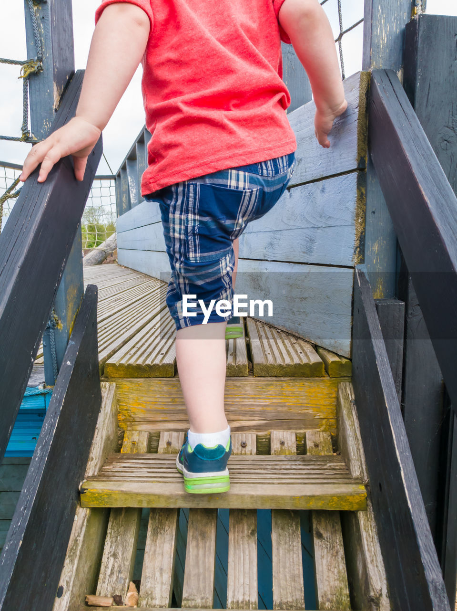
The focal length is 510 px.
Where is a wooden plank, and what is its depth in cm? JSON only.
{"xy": [245, 483], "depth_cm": 77.6}
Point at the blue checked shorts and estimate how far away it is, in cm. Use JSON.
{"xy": [213, 228], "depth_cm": 73.7}
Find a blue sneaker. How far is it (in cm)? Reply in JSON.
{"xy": [204, 467], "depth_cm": 74.5}
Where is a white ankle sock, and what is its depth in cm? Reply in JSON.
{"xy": [208, 438], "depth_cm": 74.7}
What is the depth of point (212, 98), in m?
0.71
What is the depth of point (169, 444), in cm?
91.3
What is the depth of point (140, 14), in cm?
66.6
